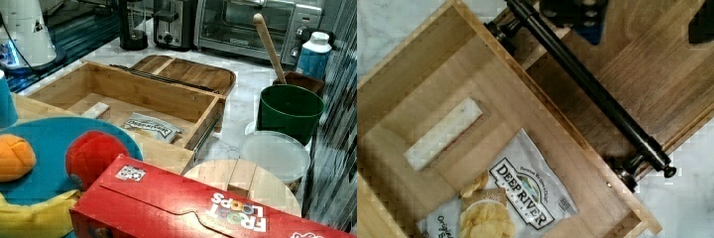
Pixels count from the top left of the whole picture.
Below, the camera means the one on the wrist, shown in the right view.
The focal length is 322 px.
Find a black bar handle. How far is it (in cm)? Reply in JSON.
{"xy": [590, 89], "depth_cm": 38.0}
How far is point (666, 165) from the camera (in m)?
0.365
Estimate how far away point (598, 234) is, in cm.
41.8
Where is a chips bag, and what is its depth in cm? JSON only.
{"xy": [507, 205], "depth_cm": 39.8}
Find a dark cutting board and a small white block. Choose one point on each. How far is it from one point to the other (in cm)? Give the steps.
Dark cutting board: pixel (679, 79), depth ~ 43.9 cm
Small white block: pixel (444, 133), depth ~ 41.8 cm
Difference in the image plane ~ 31.9 cm
Depth difference = 43.9 - 41.8 = 2.1 cm
Total distance = sqrt(difference in the image plane**2 + depth difference**2) = sqrt(31.9**2 + 2.1**2) = 32.0 cm
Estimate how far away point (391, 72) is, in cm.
39.9
